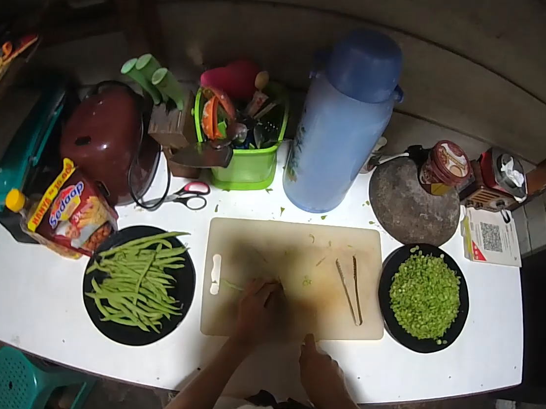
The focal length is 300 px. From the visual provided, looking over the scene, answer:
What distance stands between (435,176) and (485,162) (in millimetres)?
193

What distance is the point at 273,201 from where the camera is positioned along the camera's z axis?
62.7 centimetres

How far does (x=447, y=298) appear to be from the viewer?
507mm

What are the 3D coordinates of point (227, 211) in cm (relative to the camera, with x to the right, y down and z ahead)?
(-9.2, 1.3, 60.6)

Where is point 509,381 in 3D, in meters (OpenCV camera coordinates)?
(0.599, 0.410, 0.483)

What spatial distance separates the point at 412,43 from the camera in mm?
410

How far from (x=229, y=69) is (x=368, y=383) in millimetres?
622

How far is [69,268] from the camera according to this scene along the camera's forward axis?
0.497 metres

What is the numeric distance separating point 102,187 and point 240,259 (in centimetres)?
30.0

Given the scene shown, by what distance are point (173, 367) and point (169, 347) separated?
0.039 m

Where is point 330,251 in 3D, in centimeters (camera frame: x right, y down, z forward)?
(11.2, 9.1, 57.6)

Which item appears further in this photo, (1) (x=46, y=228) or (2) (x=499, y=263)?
(2) (x=499, y=263)

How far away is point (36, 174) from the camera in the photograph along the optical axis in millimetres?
429

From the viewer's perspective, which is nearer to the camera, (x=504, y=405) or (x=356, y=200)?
(x=356, y=200)

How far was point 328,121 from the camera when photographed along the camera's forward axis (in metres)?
0.411

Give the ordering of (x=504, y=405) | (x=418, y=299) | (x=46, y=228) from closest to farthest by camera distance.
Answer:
(x=46, y=228) < (x=418, y=299) < (x=504, y=405)

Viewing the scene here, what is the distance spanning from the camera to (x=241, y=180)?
613 millimetres

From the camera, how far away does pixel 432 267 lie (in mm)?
539

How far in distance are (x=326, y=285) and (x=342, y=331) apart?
94 millimetres

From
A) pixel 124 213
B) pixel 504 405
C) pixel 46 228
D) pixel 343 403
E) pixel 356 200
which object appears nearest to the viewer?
pixel 343 403

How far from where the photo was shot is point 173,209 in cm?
60.2

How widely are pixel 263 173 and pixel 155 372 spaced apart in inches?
17.14

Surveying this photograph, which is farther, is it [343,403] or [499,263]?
[499,263]
